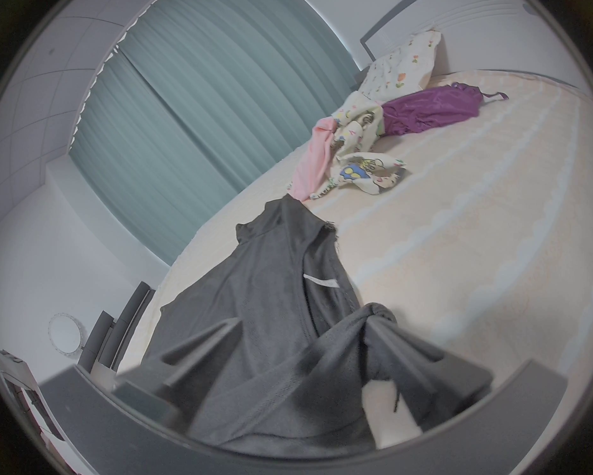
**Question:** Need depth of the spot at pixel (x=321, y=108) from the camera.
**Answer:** 1.229 m.

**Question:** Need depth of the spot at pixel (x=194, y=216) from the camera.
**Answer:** 1.759 m.

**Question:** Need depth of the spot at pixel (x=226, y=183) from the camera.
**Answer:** 1.561 m.

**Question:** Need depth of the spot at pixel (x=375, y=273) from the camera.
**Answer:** 0.135 m.

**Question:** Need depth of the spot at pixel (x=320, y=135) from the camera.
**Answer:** 0.266 m.

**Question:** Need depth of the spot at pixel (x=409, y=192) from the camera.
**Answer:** 0.171 m.

